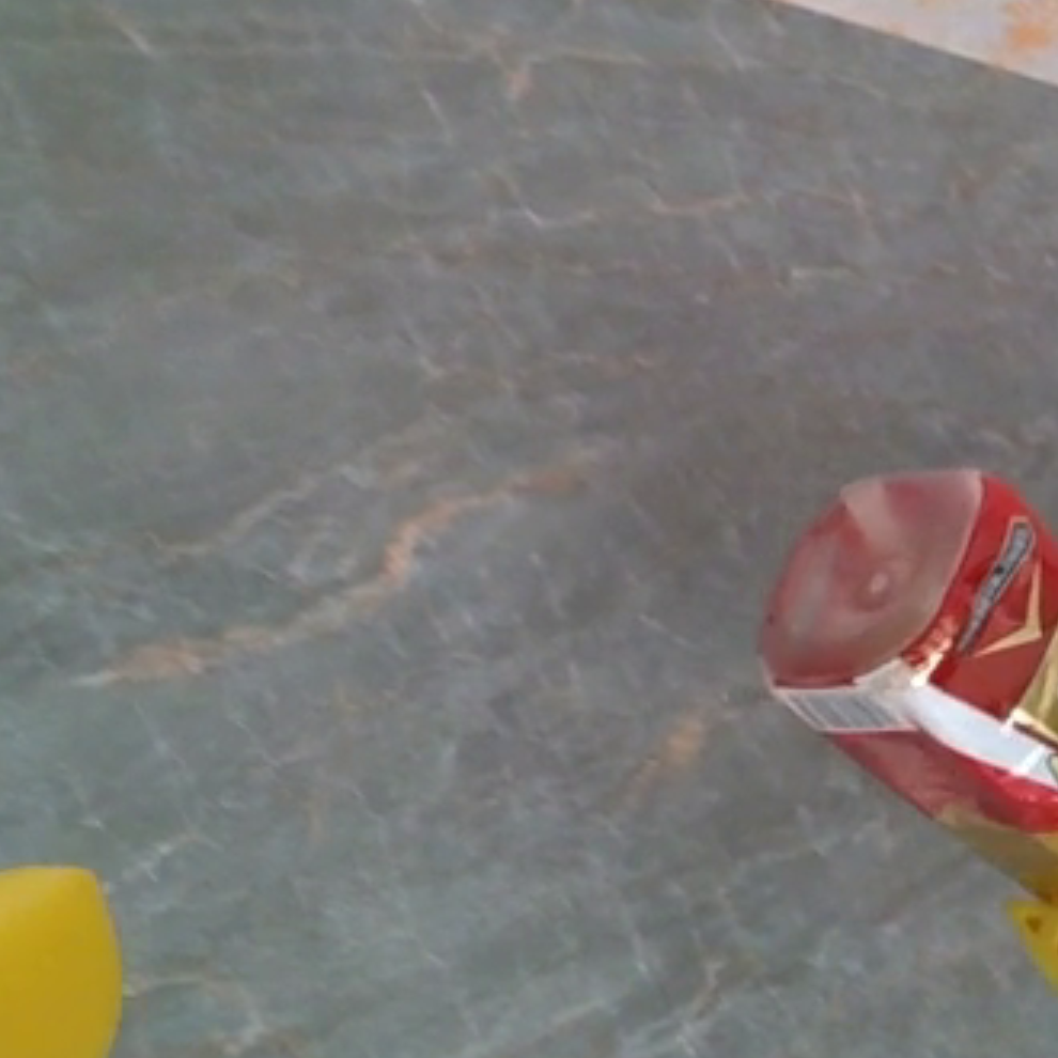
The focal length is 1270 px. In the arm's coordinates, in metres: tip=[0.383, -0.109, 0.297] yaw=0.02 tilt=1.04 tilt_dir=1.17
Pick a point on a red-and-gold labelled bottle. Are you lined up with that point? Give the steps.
Red-and-gold labelled bottle: at (934, 633)
Where the gripper would land if lowered straight down: (93, 1036)
Gap right in the picture ≈ 0.130 m
Gap up in the picture ≈ 0.078 m
Picture right, in the arm's axes = (cos(yaw), sin(yaw)) = (cos(0.02), sin(0.02)) = (1.000, 0.020)
Picture up, in the arm's axes = (-sin(yaw), cos(yaw)) = (-0.020, 1.000)
Move = gap right × picture right + gap up × picture up = 0.130 × (1.000, 0.020) + 0.078 × (-0.020, 1.000) = (0.128, 0.081) m
Target = tip + move = (0.383, -0.109) + (0.128, 0.081) = (0.511, -0.028) m
Length of the move = √(0.128² + 0.081²) = 0.151 m
Lined up (within 0.02 m)? 0.151 ≥ 0.02, so no
